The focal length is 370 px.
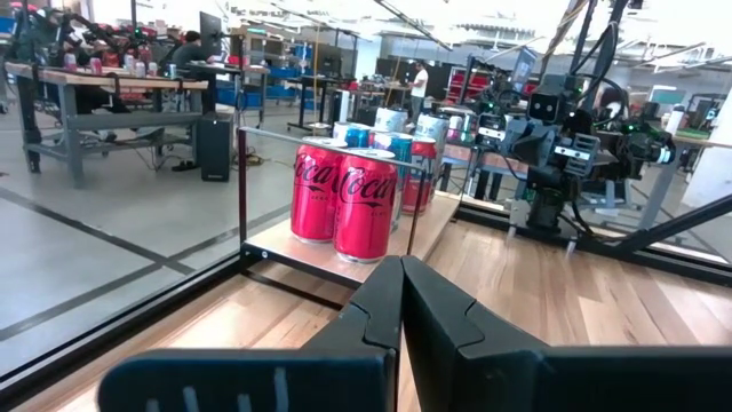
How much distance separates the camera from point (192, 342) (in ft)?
1.099

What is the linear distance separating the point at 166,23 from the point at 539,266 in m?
4.190

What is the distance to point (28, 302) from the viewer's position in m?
1.574

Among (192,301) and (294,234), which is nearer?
(192,301)

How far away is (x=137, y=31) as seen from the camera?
3.284 meters

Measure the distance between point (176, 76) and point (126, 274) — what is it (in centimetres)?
212.6

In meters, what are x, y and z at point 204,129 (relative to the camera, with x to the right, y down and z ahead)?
(-1.506, -0.726, 3.383)

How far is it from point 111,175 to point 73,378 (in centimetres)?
353.8

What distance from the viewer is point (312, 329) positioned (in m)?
0.377

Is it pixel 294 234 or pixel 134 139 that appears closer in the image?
pixel 294 234

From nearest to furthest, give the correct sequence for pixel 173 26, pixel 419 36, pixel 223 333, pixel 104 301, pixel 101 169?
pixel 223 333
pixel 104 301
pixel 101 169
pixel 173 26
pixel 419 36

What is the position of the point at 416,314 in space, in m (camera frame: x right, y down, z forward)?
(0.011, 0.024, 0.083)

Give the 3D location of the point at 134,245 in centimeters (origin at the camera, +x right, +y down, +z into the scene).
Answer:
(-136.2, 21.1, 213.9)

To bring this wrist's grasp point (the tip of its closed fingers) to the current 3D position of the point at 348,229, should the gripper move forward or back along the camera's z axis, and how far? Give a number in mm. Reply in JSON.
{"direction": "forward", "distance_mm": 309}

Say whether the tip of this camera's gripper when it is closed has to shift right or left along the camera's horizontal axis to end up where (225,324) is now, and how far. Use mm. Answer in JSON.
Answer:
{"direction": "left", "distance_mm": 151}

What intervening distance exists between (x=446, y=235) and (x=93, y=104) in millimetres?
3228

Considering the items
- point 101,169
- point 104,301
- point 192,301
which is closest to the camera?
point 192,301

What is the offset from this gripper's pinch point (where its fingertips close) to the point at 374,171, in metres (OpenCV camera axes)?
(-0.004, -0.060, 0.287)

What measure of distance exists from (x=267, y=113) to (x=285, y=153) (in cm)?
53.6

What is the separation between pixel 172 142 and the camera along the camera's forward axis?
3625mm

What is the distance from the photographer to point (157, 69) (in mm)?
3220

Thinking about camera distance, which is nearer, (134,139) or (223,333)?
(223,333)

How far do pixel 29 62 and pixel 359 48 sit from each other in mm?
2981

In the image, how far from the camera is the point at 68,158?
9.110 feet

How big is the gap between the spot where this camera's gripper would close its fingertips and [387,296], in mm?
33

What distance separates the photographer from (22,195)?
2.565 m

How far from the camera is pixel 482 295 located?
0.487 metres
